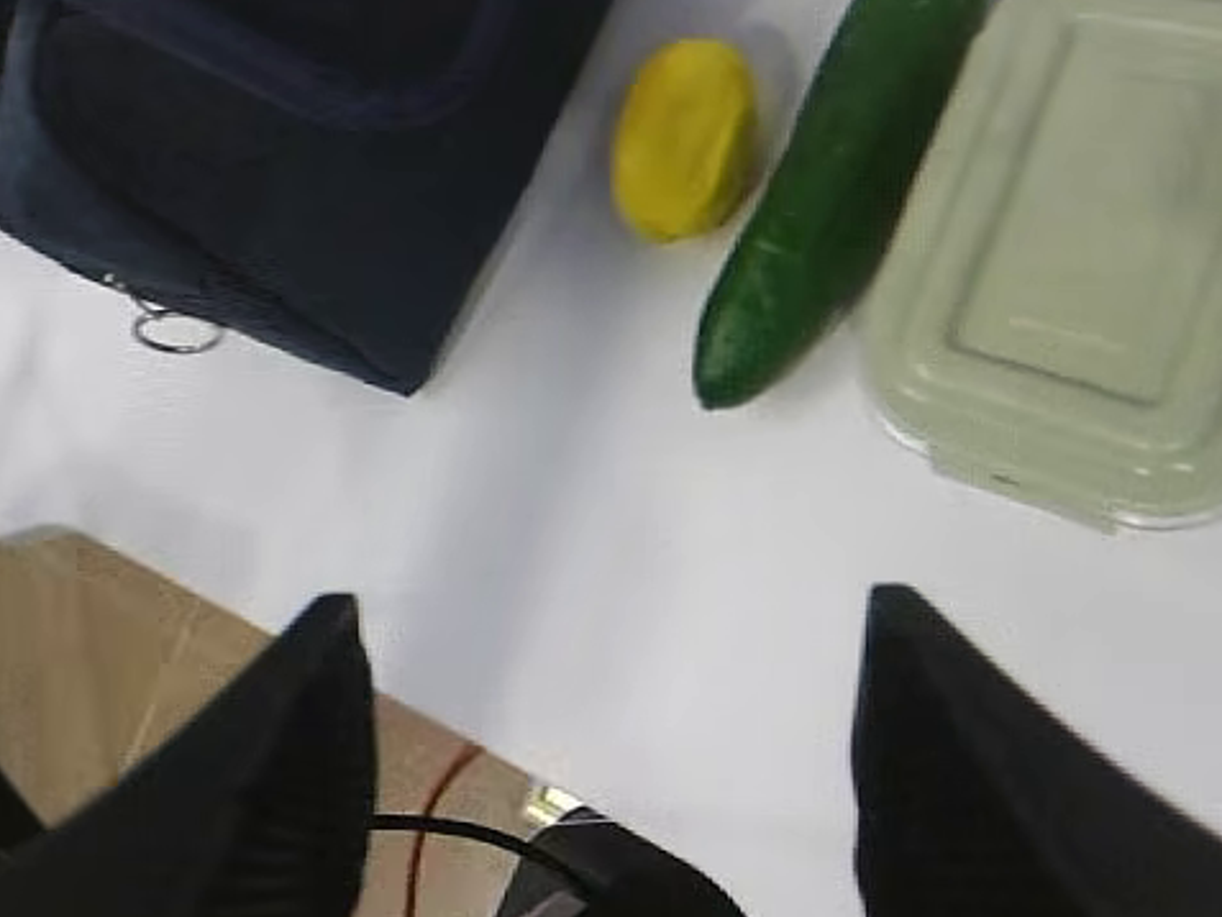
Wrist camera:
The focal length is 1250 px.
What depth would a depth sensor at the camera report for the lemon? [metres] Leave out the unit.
0.399
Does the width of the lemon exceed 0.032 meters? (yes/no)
yes
